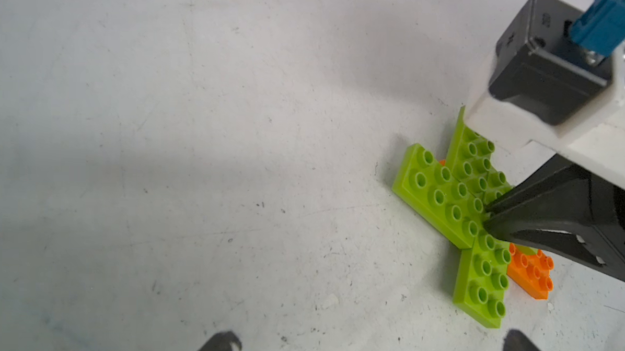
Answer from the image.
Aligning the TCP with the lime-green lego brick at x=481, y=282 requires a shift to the right.
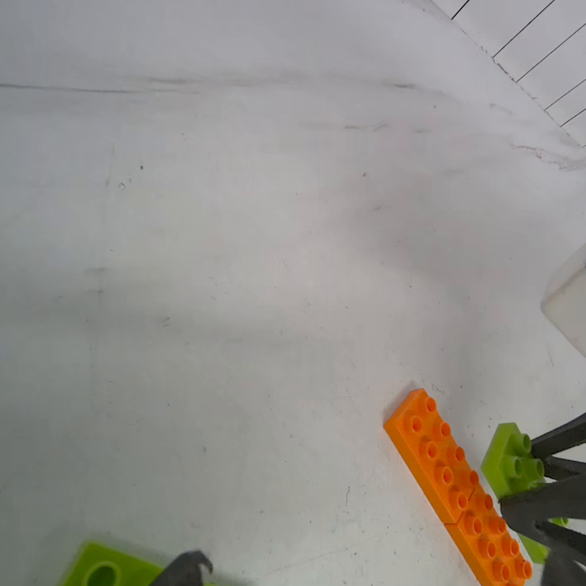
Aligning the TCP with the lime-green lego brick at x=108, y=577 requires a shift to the left.
